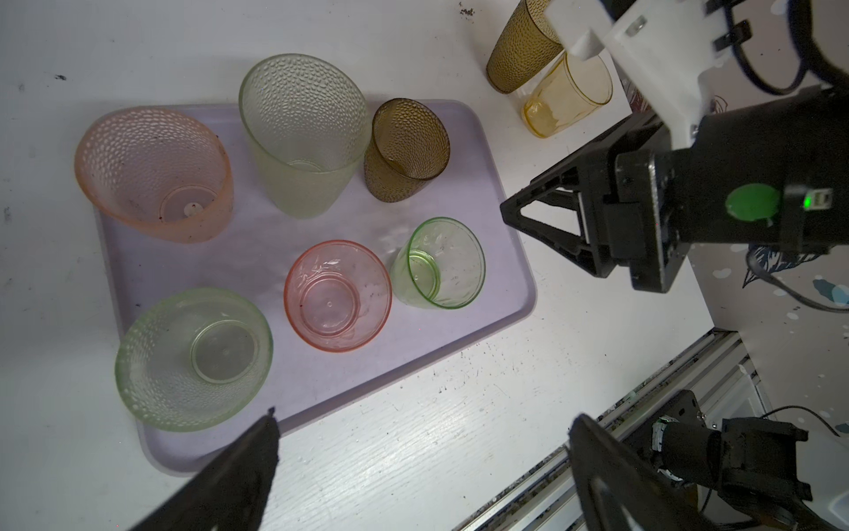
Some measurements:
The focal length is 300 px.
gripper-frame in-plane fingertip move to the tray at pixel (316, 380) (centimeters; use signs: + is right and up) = -9.0, -11.8
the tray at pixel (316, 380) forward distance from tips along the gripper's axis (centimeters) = 12.8
